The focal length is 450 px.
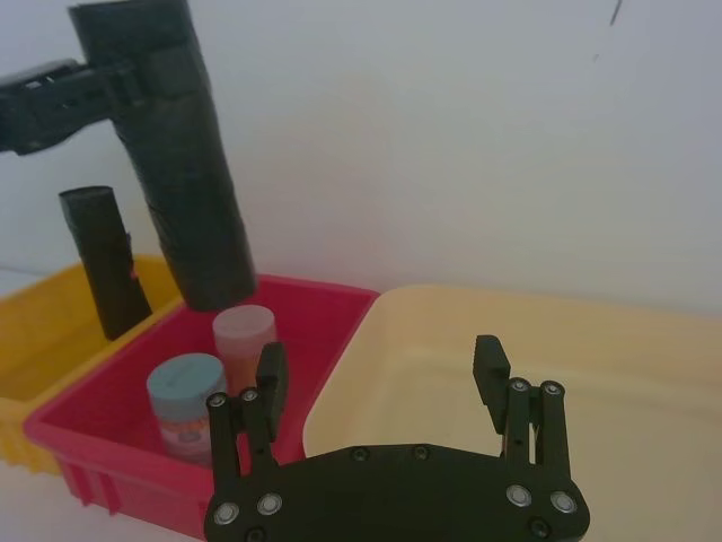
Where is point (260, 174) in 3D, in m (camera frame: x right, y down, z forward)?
(-0.110, -0.103, 0.474)

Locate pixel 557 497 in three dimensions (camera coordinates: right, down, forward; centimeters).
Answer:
(4.6, 5.4, 10.5)

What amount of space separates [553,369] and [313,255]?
273mm

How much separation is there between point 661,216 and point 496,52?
197 millimetres

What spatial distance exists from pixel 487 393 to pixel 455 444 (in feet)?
0.702

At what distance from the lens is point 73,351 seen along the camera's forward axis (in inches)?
18.11

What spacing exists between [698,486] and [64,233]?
0.723 metres

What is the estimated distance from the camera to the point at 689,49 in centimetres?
32.5

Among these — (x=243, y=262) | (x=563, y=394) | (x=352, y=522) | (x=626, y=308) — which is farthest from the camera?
(x=626, y=308)

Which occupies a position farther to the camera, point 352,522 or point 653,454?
point 653,454

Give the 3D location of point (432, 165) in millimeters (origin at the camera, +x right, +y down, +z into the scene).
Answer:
(65, -99, 416)

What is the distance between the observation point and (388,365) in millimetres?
423

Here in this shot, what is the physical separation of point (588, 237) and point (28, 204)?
0.677 metres

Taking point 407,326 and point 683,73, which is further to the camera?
point 407,326

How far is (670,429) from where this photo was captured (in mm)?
352

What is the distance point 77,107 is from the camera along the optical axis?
0.573 ft

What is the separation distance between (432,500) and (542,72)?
1.170 ft

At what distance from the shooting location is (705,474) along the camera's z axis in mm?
316

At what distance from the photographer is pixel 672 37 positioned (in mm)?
325

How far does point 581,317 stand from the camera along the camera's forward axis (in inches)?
15.78

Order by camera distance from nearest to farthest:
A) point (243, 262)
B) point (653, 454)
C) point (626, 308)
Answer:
point (243, 262), point (653, 454), point (626, 308)

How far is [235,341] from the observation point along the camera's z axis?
345mm
